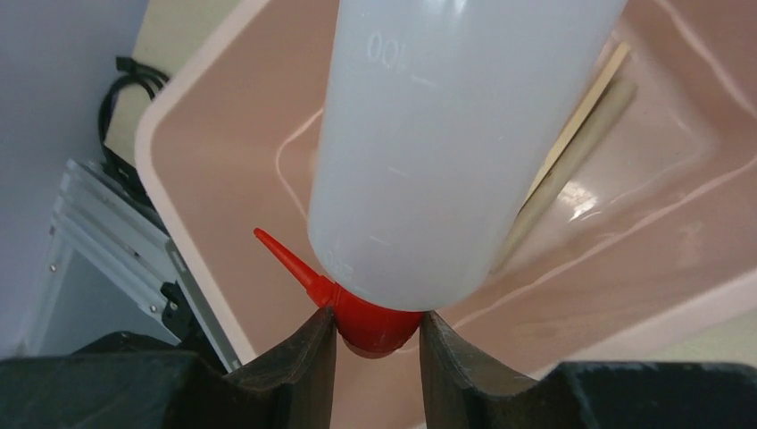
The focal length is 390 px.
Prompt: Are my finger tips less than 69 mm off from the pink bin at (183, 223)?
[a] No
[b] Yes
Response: a

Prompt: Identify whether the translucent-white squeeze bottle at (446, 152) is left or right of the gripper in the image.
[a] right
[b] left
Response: a

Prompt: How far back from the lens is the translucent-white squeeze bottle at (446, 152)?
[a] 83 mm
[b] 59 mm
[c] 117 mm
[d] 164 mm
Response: a

